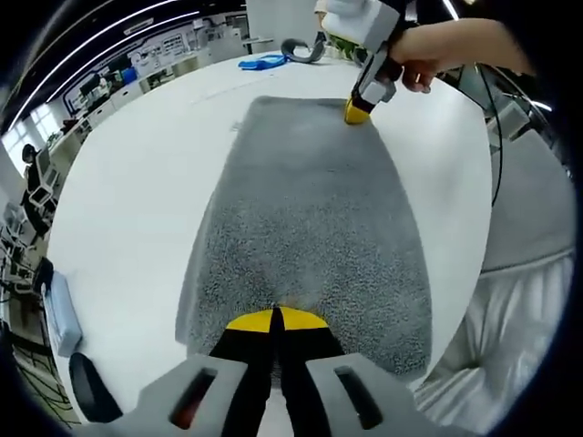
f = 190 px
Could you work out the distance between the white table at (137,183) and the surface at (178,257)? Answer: roughly 15.7 cm
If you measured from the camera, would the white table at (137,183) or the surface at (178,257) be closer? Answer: the surface at (178,257)
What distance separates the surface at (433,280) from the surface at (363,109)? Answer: roughly 20.6 cm
